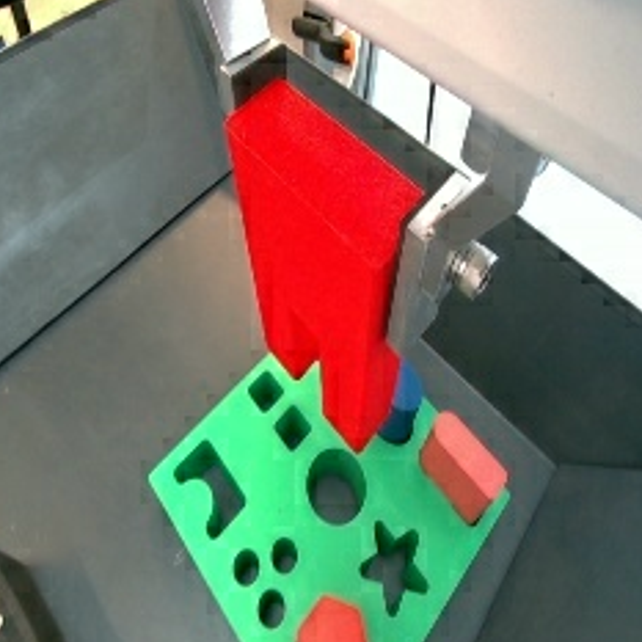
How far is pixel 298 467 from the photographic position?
0.387 meters

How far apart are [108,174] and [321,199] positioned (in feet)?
1.629

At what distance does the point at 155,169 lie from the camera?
1.832ft

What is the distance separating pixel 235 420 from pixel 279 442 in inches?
1.78

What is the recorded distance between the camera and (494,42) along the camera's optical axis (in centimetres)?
6.7

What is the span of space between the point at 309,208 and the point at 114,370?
0.424 m

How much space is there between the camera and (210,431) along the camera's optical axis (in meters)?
0.397

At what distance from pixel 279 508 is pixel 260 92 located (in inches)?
11.40

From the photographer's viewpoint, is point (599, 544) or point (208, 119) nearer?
point (599, 544)

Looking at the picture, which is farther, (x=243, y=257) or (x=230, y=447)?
(x=243, y=257)

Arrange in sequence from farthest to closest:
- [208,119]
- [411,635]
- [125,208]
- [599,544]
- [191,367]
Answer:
[208,119] → [125,208] → [191,367] → [599,544] → [411,635]

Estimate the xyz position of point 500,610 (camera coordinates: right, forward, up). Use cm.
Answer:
(15.9, 38.1, -19.3)

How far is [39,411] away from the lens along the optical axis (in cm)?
44.8

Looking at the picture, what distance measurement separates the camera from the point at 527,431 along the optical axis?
1.515 ft

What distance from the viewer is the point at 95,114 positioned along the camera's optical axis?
1.708 feet

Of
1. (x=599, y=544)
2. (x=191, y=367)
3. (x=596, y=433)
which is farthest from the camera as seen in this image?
(x=191, y=367)

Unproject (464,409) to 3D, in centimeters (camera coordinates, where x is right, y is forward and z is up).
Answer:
(15.7, 47.6, -7.3)

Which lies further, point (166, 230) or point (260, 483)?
point (166, 230)

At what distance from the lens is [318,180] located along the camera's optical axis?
125 millimetres

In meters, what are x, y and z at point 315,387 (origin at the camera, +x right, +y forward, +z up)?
(-0.006, 0.420, -0.049)

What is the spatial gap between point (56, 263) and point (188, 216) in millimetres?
166

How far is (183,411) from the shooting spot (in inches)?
18.00

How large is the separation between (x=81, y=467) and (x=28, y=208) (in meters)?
0.235
